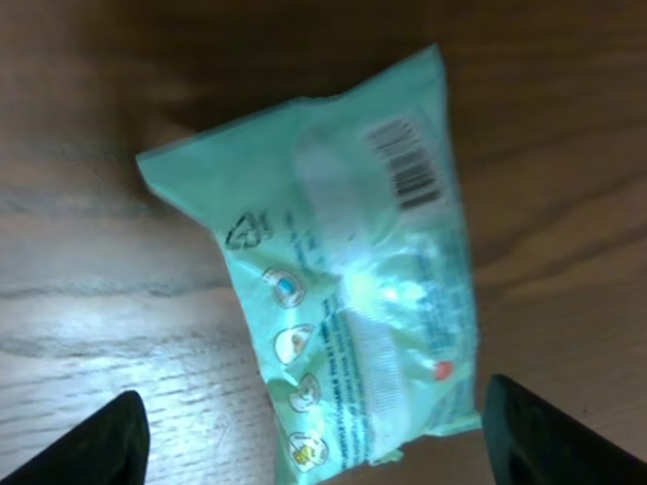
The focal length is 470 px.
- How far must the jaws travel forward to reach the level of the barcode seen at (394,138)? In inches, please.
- 2.1 inches
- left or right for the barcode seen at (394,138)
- Right
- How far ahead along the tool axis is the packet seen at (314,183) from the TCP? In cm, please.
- 4.2 centimetres
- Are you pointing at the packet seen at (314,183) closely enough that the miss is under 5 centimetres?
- Yes
